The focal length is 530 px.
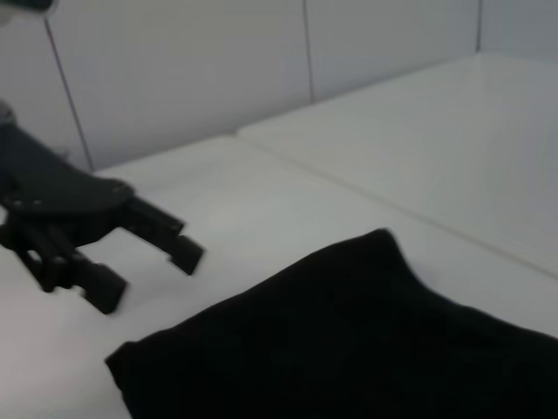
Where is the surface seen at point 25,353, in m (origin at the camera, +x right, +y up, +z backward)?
(-0.197, -0.108, -0.407)

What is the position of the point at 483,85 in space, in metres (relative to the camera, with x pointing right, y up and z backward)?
(0.325, 0.204, -0.871)

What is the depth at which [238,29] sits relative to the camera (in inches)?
31.68

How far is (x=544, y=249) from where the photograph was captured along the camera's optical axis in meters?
0.450

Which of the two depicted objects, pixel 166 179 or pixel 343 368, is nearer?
pixel 343 368

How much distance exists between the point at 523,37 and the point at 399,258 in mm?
709

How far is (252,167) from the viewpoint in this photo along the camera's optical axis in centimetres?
68.4

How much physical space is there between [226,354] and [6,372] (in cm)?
16.4

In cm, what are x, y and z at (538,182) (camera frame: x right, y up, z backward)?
(26.4, 2.9, -55.5)

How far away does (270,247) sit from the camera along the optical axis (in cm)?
50.1

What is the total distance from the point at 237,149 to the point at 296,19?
0.260m

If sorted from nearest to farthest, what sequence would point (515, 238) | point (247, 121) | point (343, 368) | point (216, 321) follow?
point (343, 368)
point (216, 321)
point (515, 238)
point (247, 121)

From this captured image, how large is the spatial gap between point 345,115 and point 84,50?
1.260 ft

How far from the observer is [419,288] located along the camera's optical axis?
420mm

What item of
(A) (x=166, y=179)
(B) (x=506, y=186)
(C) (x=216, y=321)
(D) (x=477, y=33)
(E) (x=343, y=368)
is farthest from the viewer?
(D) (x=477, y=33)

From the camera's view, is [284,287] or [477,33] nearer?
[284,287]

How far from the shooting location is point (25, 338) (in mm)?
422

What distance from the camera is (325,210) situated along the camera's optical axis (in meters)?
0.555

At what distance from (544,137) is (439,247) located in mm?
291

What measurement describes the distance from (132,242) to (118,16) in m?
0.332

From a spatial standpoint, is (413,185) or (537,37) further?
(537,37)

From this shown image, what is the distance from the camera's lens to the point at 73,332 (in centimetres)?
42.2

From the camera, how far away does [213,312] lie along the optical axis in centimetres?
41.3
